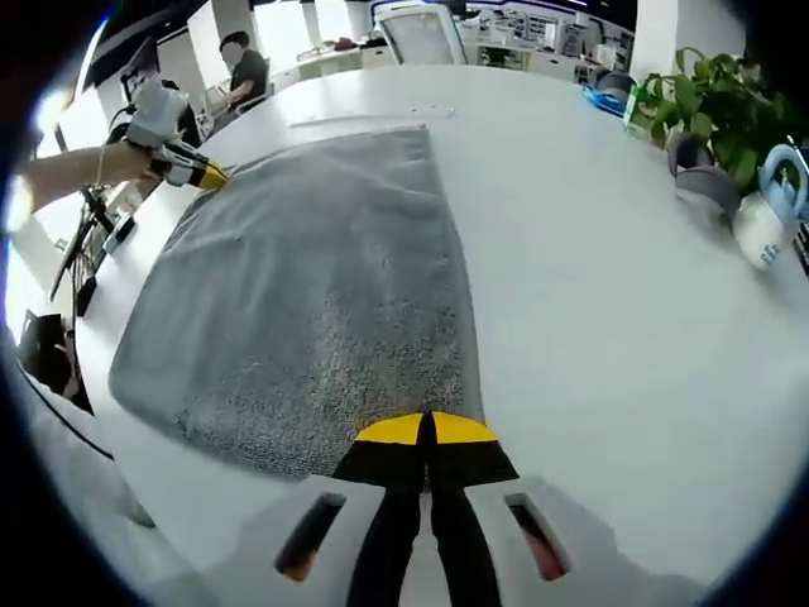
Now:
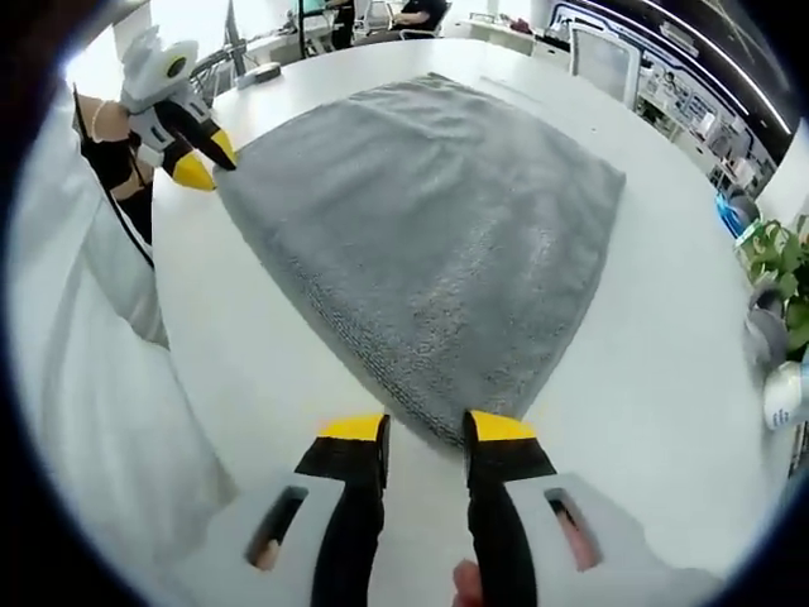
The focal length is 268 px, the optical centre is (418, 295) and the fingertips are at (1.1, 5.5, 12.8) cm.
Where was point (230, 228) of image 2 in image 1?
[159, 438]
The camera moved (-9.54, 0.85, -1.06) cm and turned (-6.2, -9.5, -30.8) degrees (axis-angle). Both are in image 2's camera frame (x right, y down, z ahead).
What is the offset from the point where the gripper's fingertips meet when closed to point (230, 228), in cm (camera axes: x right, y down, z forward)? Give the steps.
Match in image 1: (159, 438)
Lens distortion: too large to triangulate
Depth ≈ 17.0 cm
Right of the camera ≈ -15.0 cm
Down from the camera ≈ -5.4 cm
Offset = (right, down, depth) − fingertips = (-15.0, -5.4, 17.0) − (1.1, 5.5, 12.8) = (-16.1, -10.9, 4.2) cm
Between the fingers? no
